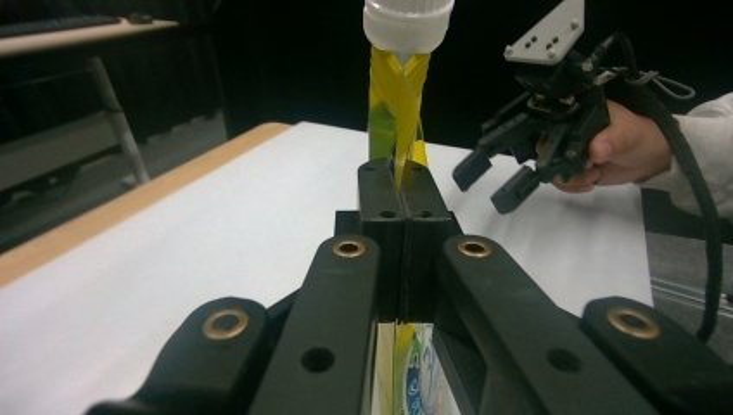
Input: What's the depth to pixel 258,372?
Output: 5.5 cm
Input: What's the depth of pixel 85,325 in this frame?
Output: 29.4 cm
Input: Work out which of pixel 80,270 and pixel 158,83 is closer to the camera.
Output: pixel 80,270
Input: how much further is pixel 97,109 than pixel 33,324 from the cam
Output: 133.2 cm
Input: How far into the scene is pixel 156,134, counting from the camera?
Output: 232.3 cm
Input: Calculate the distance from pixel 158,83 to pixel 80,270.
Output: 229.1 cm
